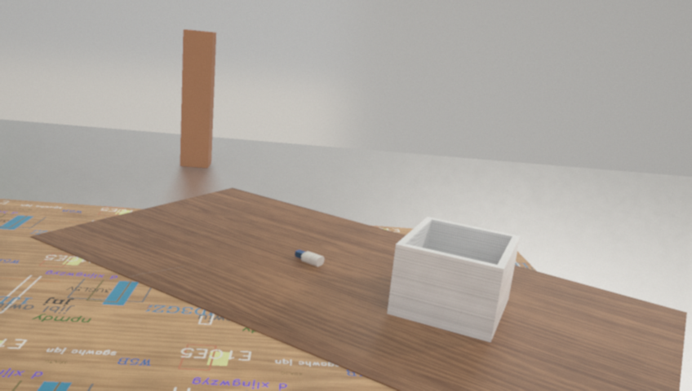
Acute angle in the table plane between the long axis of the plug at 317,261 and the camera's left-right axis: 34°
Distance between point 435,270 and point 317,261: 16.5 centimetres
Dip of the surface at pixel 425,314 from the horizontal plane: 90°
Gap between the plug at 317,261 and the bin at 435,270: 10.3 centimetres
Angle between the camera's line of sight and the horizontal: 15°
